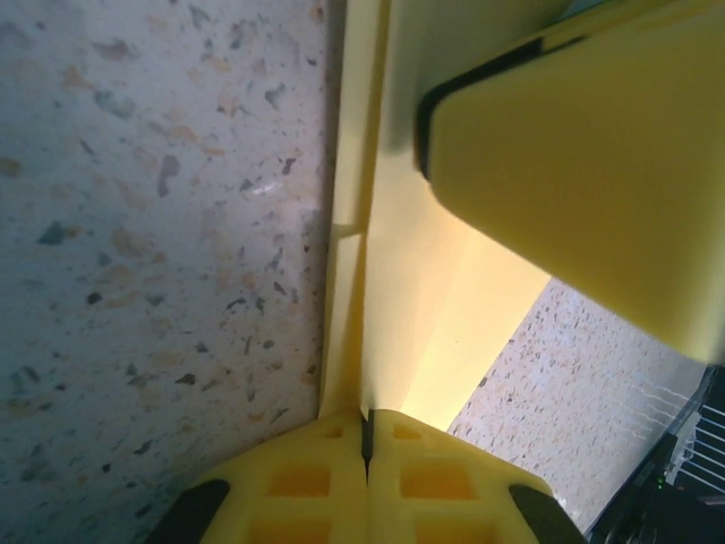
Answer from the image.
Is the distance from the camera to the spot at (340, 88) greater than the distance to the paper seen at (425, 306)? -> Nope.
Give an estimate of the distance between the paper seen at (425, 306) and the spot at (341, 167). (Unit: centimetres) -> 3.9 centimetres.
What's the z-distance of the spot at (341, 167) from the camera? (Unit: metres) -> 0.070 metres.
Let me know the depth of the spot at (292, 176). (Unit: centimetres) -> 6.6 centimetres.
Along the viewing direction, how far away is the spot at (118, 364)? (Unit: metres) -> 0.057 metres.
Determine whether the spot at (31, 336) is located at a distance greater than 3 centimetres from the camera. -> Yep.
